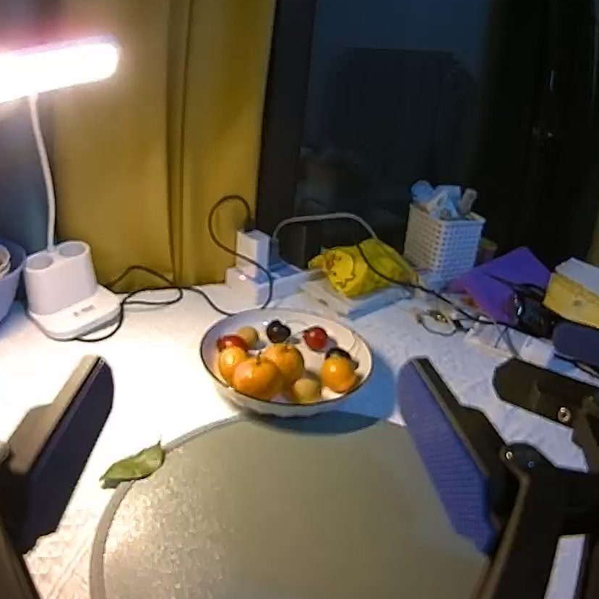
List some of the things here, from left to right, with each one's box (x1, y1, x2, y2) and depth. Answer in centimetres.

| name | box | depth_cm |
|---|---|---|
| green leaf | [102, 442, 165, 488] | 31.1 |
| white power strip | [225, 262, 322, 307] | 61.4 |
| red cherry tomato | [302, 326, 329, 352] | 48.0 |
| yellow plastic bag | [309, 238, 416, 298] | 56.7 |
| white plastic basket | [404, 204, 486, 283] | 62.9 |

